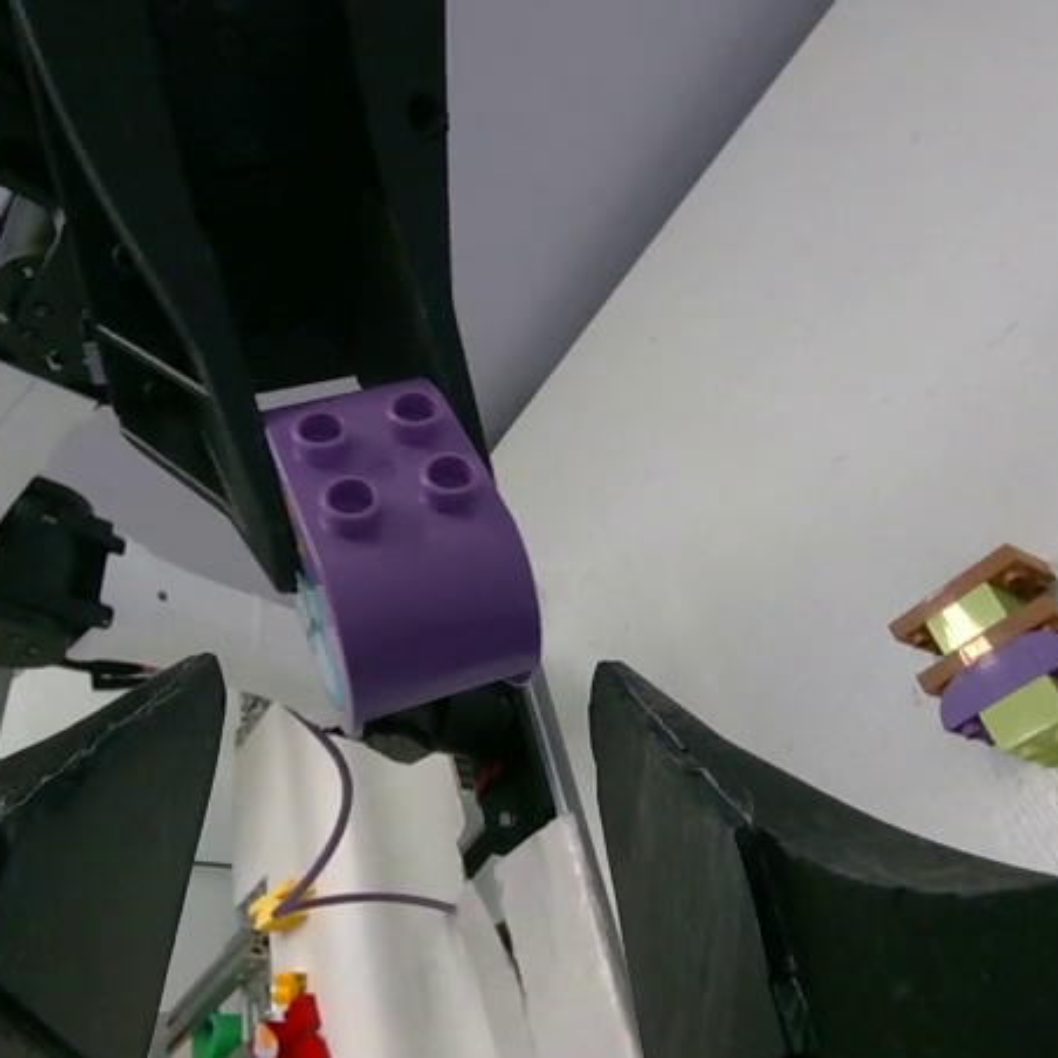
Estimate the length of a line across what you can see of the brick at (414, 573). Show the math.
Physical span ~ 5.4 cm
Opposite edges: (371, 388), (444, 696)
Apparent span = sqrt((444 - 371)**2 + (696 - 388)**2) = 317 px
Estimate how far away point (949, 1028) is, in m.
0.049
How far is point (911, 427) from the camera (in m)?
0.476
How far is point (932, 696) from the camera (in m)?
0.429
